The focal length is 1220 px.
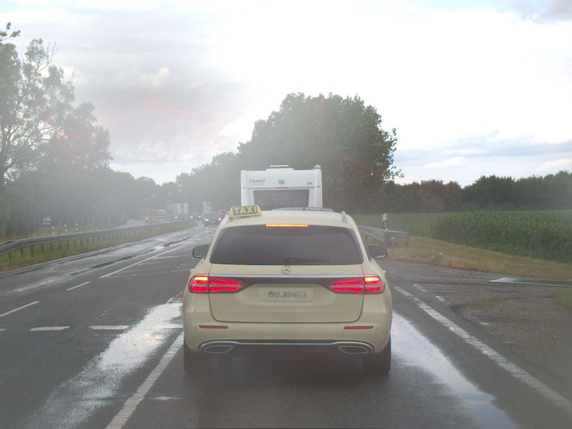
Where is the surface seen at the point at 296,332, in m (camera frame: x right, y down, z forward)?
(0.08, 0.94, 9.83)

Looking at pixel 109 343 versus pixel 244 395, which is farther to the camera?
pixel 109 343

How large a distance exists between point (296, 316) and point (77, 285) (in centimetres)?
1613

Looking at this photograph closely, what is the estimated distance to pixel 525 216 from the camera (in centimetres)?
6071

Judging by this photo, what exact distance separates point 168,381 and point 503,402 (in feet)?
9.28

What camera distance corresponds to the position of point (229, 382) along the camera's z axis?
391 inches

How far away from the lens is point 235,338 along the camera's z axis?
9890 millimetres

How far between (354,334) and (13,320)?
8.48 m

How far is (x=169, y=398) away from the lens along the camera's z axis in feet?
31.5

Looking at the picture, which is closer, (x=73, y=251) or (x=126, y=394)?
(x=126, y=394)

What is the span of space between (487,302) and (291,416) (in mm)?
10922

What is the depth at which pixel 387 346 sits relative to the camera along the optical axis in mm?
9988

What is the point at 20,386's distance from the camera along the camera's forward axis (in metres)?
10.1

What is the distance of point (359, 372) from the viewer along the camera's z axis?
34.6 feet

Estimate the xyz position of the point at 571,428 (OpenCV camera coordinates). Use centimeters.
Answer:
(187, 140, 807)

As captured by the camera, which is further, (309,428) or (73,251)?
(73,251)

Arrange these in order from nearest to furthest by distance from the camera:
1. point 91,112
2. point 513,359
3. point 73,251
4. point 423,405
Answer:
point 423,405 → point 513,359 → point 73,251 → point 91,112

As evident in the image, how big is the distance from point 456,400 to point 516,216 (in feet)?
181

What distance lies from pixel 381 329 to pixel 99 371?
2720 millimetres

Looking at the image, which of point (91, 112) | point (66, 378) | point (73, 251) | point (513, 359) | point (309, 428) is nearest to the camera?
point (309, 428)

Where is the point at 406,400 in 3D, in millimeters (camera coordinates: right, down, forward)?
(937, 1439, 9527)

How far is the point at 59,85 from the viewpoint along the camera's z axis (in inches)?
2460

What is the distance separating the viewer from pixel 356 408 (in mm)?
9194
